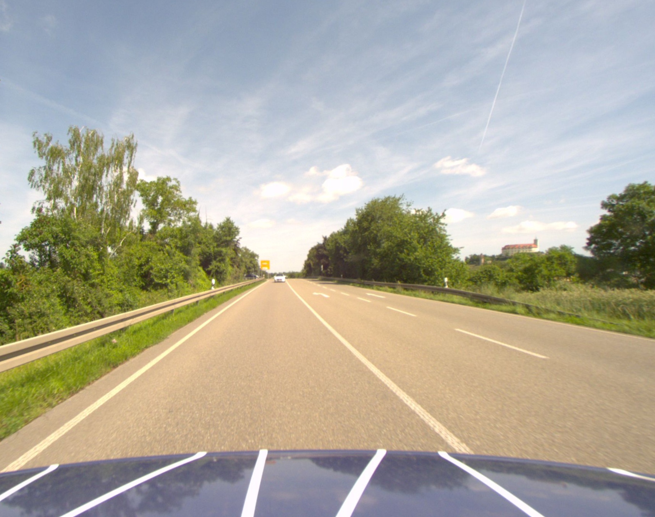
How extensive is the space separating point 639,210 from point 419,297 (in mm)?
22525

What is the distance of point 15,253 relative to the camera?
876 centimetres

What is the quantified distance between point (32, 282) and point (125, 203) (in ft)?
37.8

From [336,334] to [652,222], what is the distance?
34.9 metres

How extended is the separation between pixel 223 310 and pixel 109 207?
13.7m

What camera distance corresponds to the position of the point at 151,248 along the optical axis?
86.0ft

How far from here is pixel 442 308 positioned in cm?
1639

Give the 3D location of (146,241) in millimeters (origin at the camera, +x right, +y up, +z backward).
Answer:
(-15804, 1554, -28083)

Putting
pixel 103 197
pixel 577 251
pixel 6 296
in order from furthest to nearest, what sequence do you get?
pixel 577 251 → pixel 103 197 → pixel 6 296

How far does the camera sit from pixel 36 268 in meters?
10.7

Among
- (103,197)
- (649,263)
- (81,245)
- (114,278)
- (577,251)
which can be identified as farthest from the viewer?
(577,251)

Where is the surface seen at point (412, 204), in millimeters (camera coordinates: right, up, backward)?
(10781, 7191, -51016)

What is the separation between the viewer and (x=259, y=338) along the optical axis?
28.6 ft

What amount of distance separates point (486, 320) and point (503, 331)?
2.14 meters

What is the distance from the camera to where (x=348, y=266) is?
62.5m

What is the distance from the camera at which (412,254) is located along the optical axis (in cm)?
3347

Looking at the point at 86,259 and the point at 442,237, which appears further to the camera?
the point at 442,237

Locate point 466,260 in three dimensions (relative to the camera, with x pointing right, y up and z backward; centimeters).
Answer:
(1253, -33, -3589)

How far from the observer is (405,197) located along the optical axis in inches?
2076

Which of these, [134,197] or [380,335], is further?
[134,197]

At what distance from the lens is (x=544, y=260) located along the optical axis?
117 feet

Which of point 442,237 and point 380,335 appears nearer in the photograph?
point 380,335

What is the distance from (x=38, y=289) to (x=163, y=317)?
4908 millimetres
